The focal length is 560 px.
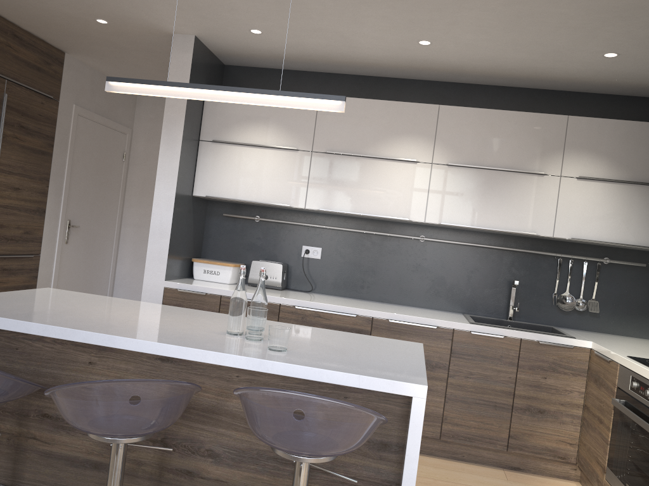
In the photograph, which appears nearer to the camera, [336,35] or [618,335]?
[336,35]

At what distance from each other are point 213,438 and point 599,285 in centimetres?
299

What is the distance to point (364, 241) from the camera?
414cm

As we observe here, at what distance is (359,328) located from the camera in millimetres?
3536

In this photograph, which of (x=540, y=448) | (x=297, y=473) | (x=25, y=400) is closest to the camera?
(x=297, y=473)

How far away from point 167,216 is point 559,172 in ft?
8.49

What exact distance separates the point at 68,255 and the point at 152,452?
3.35 m

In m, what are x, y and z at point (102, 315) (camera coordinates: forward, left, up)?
(2.20, 0.87, -0.28)

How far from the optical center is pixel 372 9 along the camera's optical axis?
9.78 ft

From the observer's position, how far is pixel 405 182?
3785 mm

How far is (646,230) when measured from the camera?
11.6ft

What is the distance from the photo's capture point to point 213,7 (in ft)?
10.6

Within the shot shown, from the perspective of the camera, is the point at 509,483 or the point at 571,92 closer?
the point at 509,483

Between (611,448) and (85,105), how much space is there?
4652 mm

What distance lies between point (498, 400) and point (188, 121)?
2686 mm

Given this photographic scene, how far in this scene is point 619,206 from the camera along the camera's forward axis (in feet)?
11.7

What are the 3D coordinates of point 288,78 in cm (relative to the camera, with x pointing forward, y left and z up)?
(425, 27, 125)

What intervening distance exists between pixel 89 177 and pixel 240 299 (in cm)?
355

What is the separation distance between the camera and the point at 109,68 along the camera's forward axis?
4.87 metres

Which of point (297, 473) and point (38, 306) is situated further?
point (38, 306)

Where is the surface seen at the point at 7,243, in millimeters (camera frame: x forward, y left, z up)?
(4154, 2344, -7)

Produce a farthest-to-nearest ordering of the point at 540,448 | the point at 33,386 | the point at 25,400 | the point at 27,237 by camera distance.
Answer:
the point at 27,237, the point at 540,448, the point at 25,400, the point at 33,386

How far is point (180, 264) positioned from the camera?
13.0 feet
